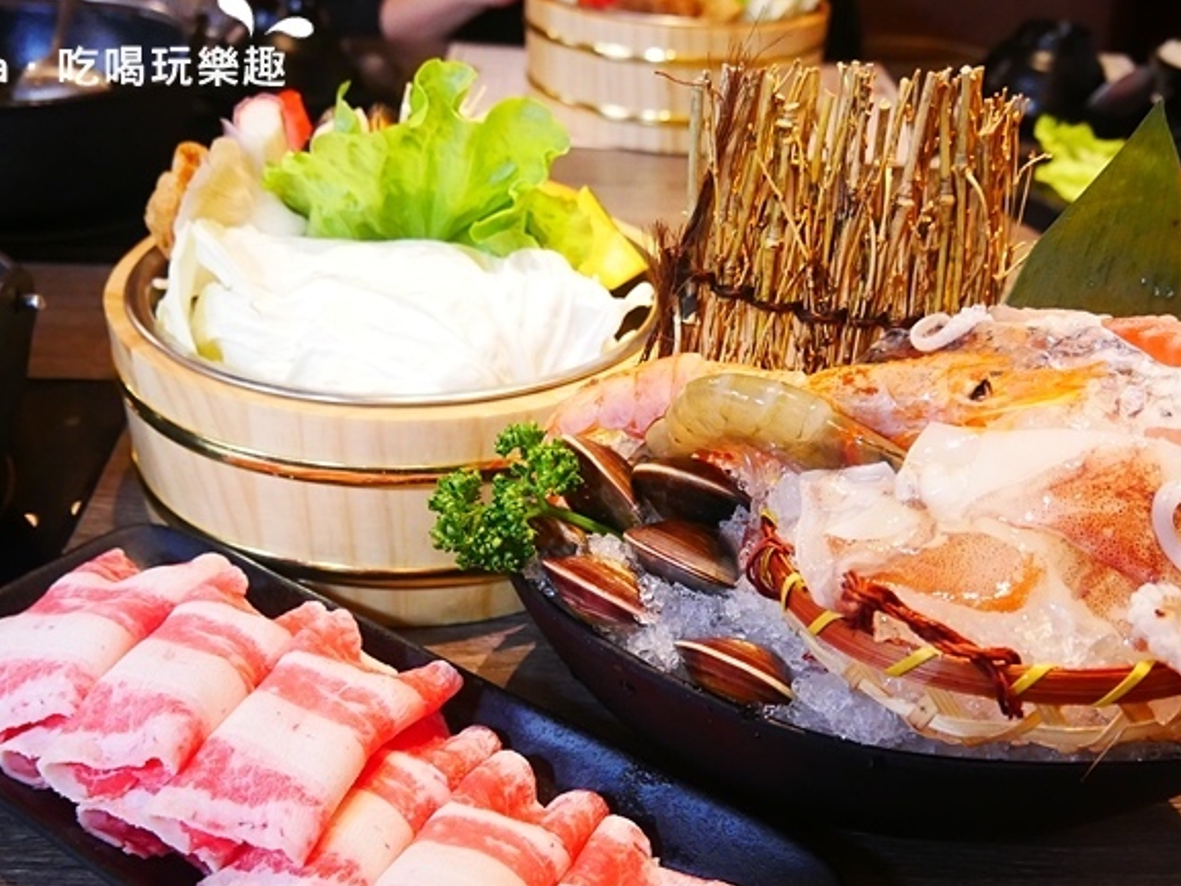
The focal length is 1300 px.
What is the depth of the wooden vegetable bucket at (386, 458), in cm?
59.7
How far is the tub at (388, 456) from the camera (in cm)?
59.7
